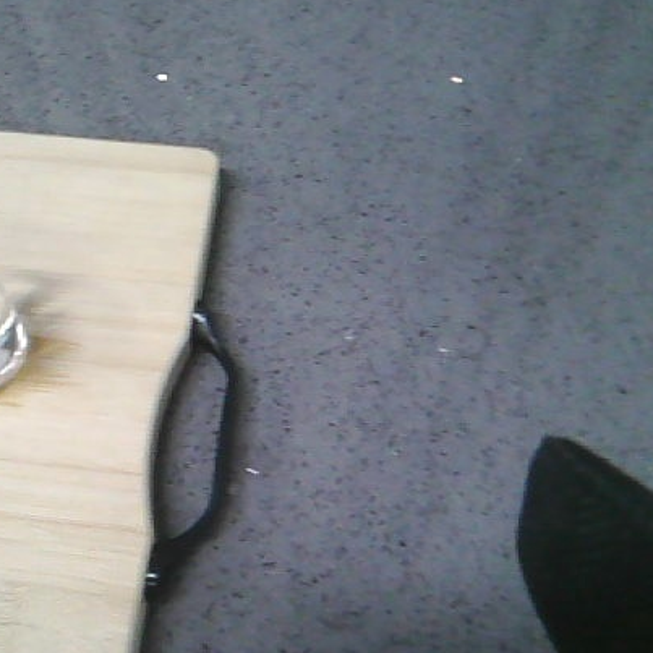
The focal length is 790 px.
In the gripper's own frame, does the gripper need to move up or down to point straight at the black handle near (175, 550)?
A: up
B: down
B
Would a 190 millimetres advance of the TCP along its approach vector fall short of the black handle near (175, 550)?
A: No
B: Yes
A
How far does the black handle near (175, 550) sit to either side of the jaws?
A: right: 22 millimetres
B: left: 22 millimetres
B
